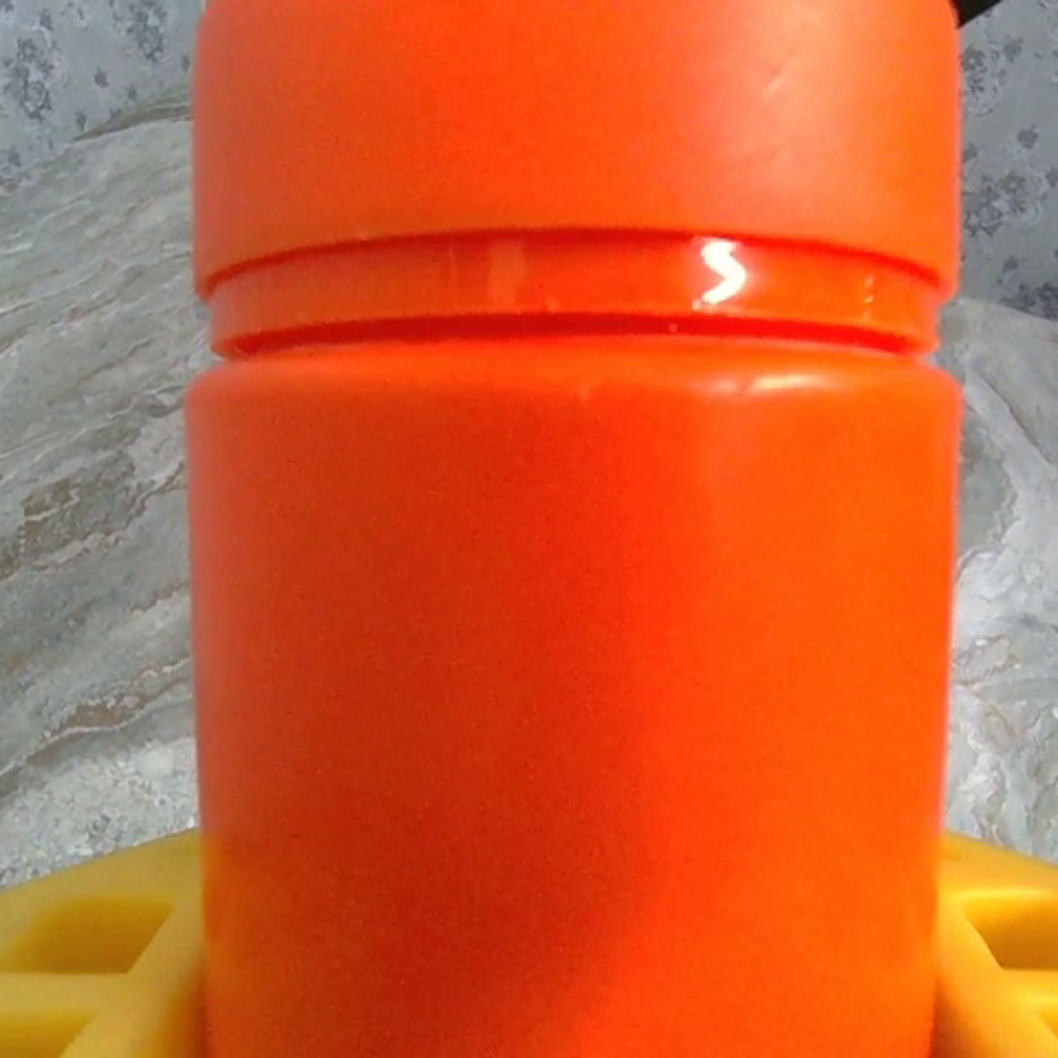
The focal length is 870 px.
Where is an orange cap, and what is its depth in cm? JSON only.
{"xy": [433, 131], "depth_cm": 4.6}
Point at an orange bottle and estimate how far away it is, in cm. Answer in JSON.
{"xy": [574, 428], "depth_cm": 4.5}
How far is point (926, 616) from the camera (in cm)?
5.5
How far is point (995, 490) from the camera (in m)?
0.452
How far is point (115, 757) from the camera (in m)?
0.308
